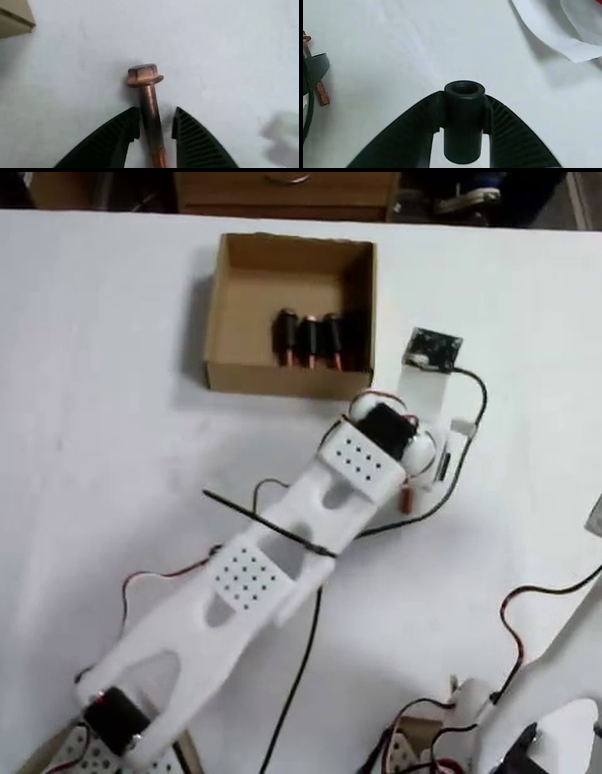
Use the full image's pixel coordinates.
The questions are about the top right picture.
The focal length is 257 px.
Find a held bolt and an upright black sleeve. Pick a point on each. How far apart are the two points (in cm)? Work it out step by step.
Held bolt: pixel (305, 41), depth ≈ 24.8 cm
Upright black sleeve: pixel (464, 124), depth ≈ 12.6 cm
Offset across the image ≈ 16.4 cm
Depth offset = 24.8 − 12.6 = 12.2 cm
Total distance = √(offset across the image² + depth offset²) = √(16.4² + 12.2²) = 20.4 cm
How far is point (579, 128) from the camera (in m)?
0.259
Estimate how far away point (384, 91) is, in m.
0.255
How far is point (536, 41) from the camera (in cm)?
26.3
